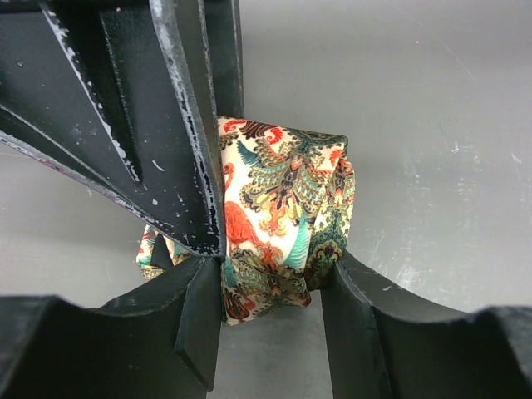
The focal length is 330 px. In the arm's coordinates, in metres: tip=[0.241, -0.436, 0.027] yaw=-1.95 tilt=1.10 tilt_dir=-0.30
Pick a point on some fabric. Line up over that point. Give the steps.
Fabric: pixel (291, 176)
Where the gripper would land: (272, 241)
Gap right in the picture ~ 0.014 m
Gap up in the picture ~ 0.015 m
Picture right, in the arm's axes = (cos(yaw), sin(yaw)) = (cos(-1.95), sin(-1.95)) = (-0.370, -0.929)
Picture up, in the arm's axes = (-sin(yaw), cos(yaw)) = (0.929, -0.370)
Move = gap right * picture right + gap up * picture up = 0.014 * (-0.370, -0.929) + 0.015 * (0.929, -0.370) = (0.009, -0.019) m
Goal = tip + move = (0.241, -0.436) + (0.009, -0.019) = (0.250, -0.455) m
Length of the move = sqrt(0.009**2 + (-0.019)**2) = 0.021 m
Already lined up (within 0.02 m)? 0.021 >= 0.02, so no
